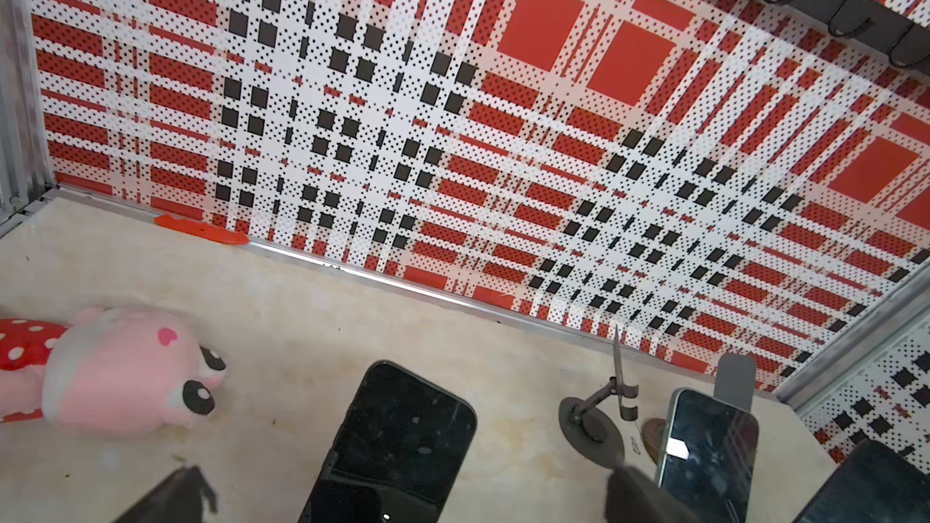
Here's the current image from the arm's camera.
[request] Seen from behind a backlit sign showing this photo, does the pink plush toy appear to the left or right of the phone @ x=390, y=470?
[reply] Right.
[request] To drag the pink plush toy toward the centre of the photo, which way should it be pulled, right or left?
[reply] Right.
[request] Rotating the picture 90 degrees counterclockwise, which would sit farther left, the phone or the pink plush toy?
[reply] The pink plush toy.
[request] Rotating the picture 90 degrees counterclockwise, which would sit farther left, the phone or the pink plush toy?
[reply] The pink plush toy.
